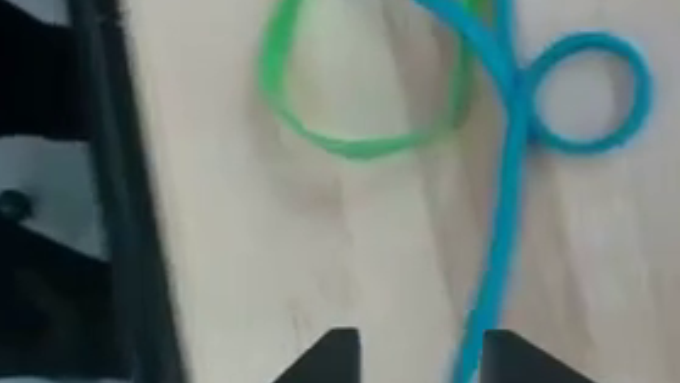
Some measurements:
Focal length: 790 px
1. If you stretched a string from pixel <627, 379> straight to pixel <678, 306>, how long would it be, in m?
0.015 m.
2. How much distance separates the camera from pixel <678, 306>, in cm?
12.9 cm.
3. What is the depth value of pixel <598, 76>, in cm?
13.7 cm.
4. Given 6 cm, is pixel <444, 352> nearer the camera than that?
No.
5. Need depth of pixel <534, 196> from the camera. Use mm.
142 mm.
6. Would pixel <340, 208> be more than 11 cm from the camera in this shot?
Yes.
